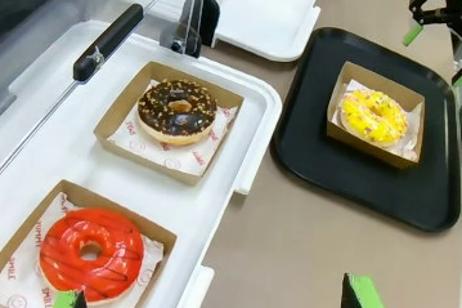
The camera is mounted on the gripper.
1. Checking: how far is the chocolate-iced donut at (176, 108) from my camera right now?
21.7in
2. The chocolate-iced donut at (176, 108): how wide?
3.6in
